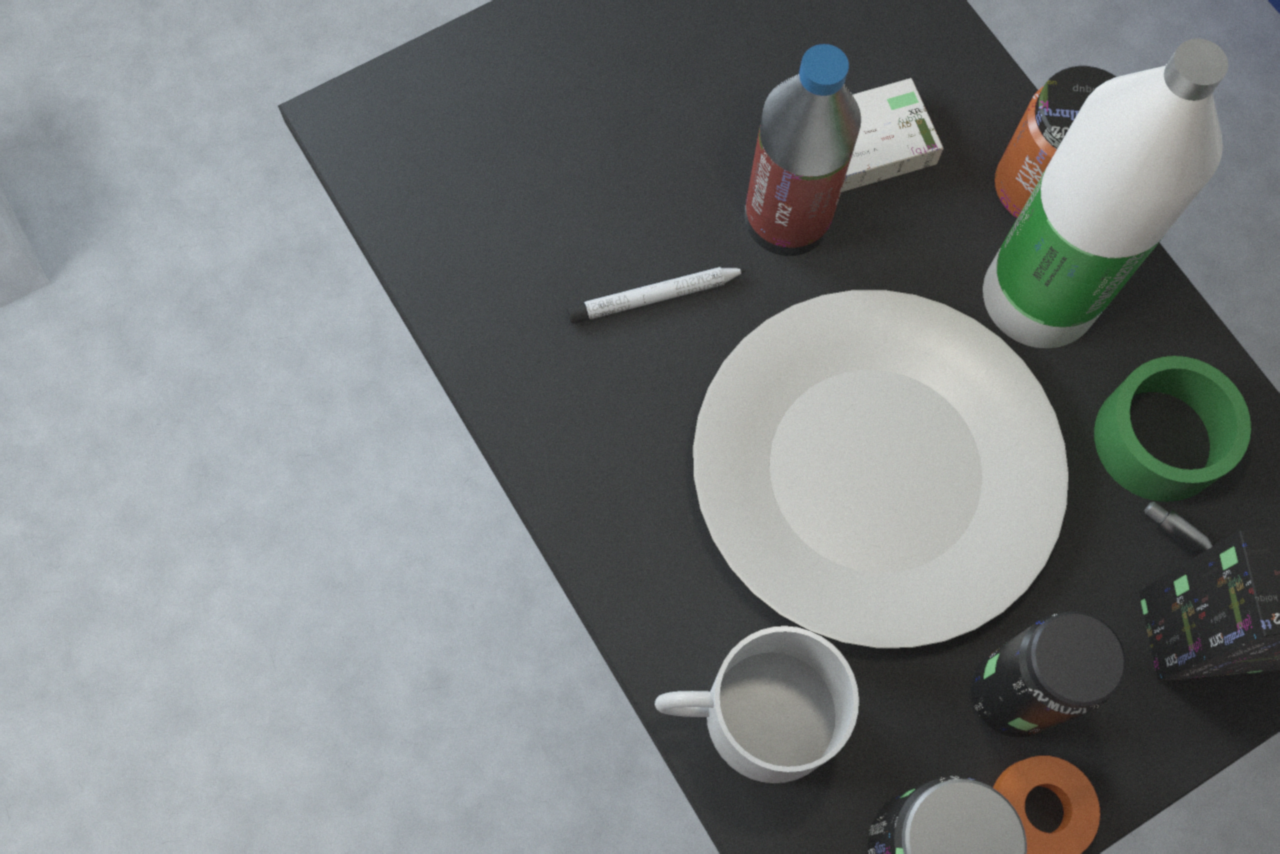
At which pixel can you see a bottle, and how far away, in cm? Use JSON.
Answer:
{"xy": [1108, 197], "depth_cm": 84.6}

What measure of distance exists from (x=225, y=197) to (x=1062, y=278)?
143.4 centimetres

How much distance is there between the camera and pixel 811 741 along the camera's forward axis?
0.951 m

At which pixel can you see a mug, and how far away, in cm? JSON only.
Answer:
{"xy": [776, 704], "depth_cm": 95.9}

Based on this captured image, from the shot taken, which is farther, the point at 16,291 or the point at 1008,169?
the point at 16,291

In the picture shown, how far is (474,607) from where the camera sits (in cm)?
185.1

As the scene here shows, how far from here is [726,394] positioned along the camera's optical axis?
3.335 ft

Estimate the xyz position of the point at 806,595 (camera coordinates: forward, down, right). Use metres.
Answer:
(0.972, 0.117, 0.116)

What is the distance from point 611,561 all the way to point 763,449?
0.138 m

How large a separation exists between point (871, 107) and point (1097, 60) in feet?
3.992

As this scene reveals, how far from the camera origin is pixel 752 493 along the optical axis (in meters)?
1.003

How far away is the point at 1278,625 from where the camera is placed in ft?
2.666

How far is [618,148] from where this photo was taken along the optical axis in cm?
110.3

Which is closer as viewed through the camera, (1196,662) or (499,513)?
(1196,662)

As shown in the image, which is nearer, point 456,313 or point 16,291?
point 456,313

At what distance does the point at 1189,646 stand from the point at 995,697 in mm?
133

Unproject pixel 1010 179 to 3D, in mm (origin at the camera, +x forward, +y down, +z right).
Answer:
(1057, -188, 281)

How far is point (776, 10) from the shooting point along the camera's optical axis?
1147mm

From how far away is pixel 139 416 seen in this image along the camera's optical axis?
1.931m
